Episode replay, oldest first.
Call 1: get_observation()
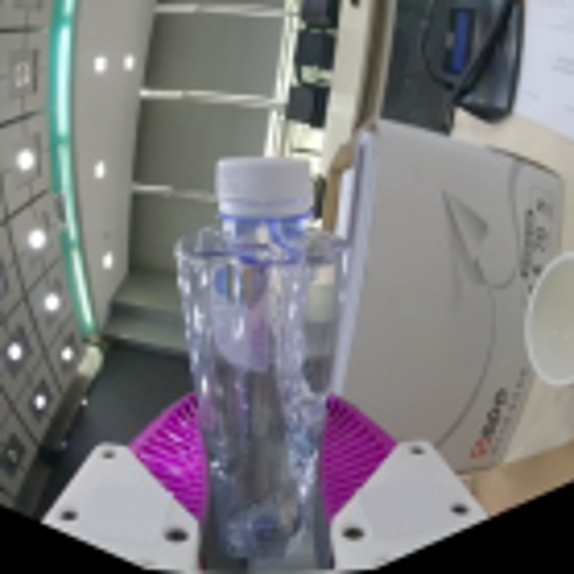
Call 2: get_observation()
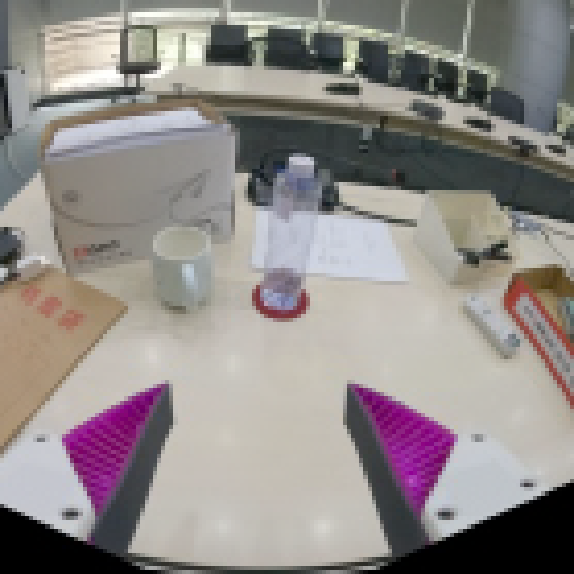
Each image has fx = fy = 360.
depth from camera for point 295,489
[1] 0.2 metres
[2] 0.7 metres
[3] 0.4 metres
3
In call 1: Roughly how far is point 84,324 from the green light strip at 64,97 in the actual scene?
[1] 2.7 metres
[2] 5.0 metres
1
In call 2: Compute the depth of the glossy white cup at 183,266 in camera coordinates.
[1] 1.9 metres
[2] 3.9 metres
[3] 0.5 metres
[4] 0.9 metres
3
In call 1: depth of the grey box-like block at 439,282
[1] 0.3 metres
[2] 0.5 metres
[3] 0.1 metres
1
